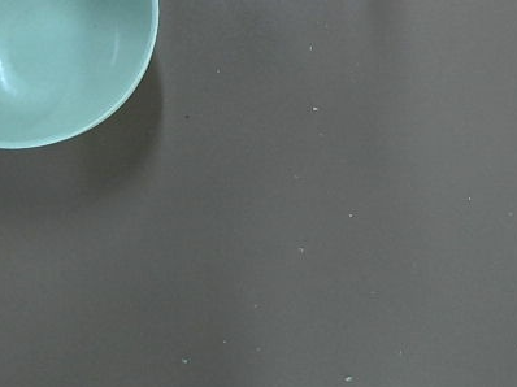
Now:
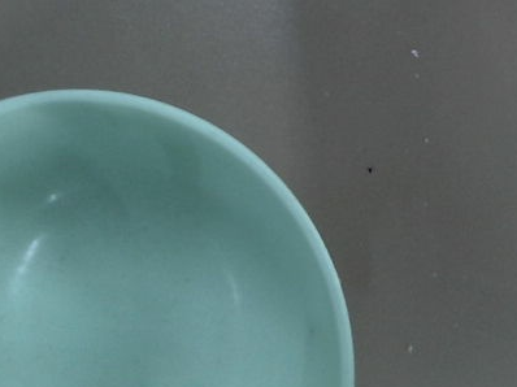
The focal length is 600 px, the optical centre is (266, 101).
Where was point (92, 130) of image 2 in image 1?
out of view
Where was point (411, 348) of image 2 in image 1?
[218, 71]
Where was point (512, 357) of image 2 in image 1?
[275, 78]
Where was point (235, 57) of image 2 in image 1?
out of view
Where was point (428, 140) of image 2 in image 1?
out of view
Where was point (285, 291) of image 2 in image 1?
[137, 5]
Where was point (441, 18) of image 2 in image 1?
out of view
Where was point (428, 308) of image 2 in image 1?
[229, 50]
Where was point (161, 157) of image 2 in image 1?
out of view
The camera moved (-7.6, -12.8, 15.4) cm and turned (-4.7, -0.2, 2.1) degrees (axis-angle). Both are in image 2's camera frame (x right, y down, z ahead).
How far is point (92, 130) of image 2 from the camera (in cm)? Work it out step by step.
In image 1: out of view, so can't triangulate
Estimated depth ≈ 16.0 cm
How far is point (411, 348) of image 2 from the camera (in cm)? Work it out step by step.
In image 1: (218, 71)
Lens distortion: small
Corrected for the turn = (218, 71) rotated by (4.7, 0.2, -2.1) degrees = (218, 23)
Parallax in y = 23 - 348 = -325 px
Pixels from centre = 23 - 101 = -78 px
Depth = (focal length * move down - pixels from centre * move ahead) / parallax = (600 * (-12.8) - (-78) * 15.4) / (-325) = (-7680 - (-1201.2)) / (-325) = -6478.8 / (-325) = 19.9 cm
